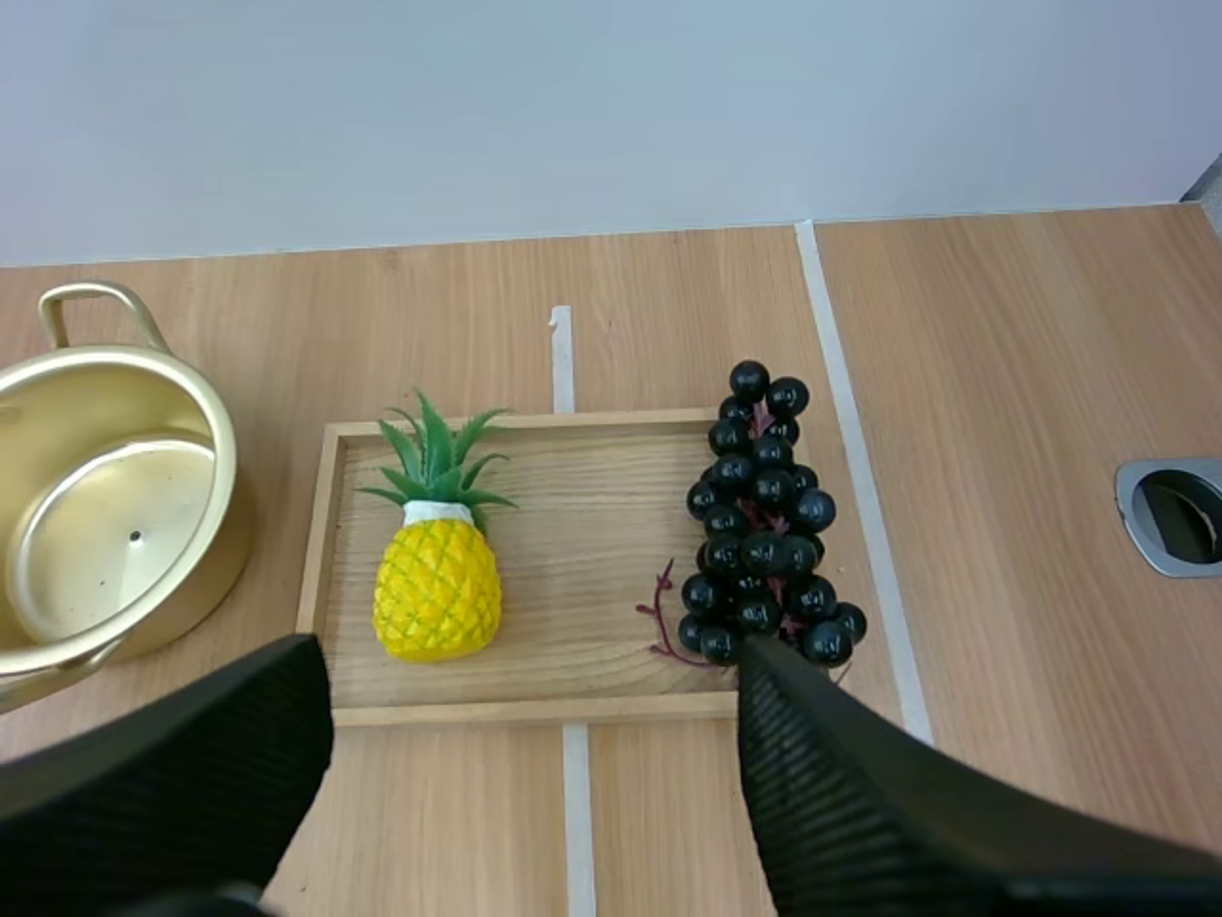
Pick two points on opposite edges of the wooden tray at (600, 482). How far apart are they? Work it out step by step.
True size ≈ 15.7 cm
Opposite edges: (508, 416), (518, 720)
Apparent size = √((518 - 508)² + (720 - 416)²) = 304 px
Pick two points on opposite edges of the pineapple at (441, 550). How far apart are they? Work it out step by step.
True size ≈ 12.4 cm
Opposite edges: (429, 401), (450, 658)
Apparent size = √((450 - 429)² + (658 - 401)²) = 258 px
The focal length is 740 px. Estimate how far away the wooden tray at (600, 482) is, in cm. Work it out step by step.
Distance from the camera = focal length × true size / apparent size = 740 × 15.7 / 304 = 38.2 cm
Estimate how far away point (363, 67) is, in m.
0.377
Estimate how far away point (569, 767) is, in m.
0.347
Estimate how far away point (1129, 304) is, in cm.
45.7
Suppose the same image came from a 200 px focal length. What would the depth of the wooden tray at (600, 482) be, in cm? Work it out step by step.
Distance from the camera = focal length × true size / apparent size = 200 × 15.7 / 304 = 10.3 cm
